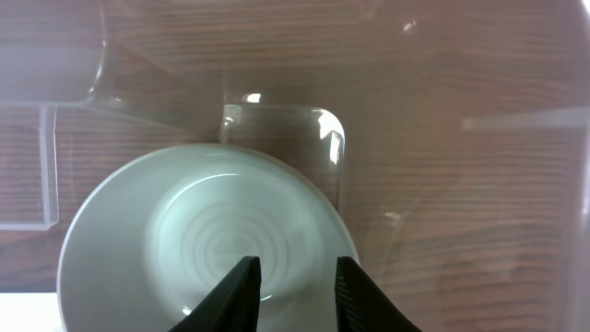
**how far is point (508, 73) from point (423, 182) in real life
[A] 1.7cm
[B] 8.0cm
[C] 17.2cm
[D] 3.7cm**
[B]

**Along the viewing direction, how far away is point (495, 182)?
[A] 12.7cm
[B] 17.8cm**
[B]

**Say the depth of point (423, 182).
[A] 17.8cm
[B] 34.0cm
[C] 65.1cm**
[A]

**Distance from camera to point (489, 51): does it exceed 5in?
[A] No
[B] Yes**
[B]

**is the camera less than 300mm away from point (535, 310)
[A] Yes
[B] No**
[A]

